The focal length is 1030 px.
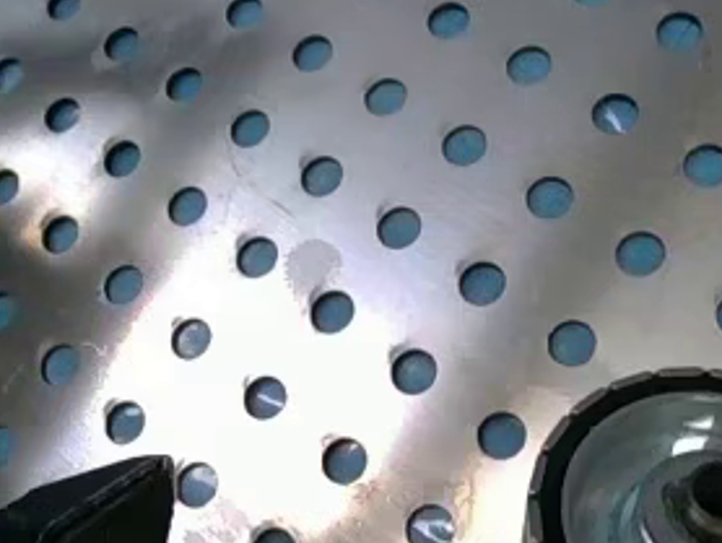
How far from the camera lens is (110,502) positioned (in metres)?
0.087

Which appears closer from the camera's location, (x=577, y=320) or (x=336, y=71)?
(x=577, y=320)

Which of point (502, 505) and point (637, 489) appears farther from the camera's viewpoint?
point (502, 505)

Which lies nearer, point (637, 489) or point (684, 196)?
point (637, 489)

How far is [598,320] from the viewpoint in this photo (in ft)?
0.434

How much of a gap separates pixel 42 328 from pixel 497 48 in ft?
0.260

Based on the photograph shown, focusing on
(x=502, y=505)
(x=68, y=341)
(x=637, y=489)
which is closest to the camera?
(x=637, y=489)

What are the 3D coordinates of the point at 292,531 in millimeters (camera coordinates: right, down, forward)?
(-9, 34, 132)

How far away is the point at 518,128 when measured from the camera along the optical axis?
0.481ft

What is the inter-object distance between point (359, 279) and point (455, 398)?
0.023 meters

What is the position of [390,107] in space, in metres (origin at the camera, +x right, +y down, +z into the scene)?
(0.005, -0.024, 0.155)

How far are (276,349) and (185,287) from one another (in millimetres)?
18

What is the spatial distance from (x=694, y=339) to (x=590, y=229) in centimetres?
2.0

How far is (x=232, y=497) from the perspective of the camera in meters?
0.136

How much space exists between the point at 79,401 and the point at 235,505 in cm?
3.0

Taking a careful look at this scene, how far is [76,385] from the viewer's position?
151 millimetres

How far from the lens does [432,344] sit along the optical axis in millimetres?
137

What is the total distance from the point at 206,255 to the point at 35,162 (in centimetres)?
3.7

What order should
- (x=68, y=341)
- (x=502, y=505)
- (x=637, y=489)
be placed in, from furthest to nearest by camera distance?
1. (x=68, y=341)
2. (x=502, y=505)
3. (x=637, y=489)

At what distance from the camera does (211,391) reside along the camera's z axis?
144mm

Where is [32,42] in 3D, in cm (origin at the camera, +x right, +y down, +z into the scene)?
(-5.5, -3.8, 17.9)

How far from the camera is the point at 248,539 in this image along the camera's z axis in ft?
0.438

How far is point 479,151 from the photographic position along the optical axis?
0.484ft
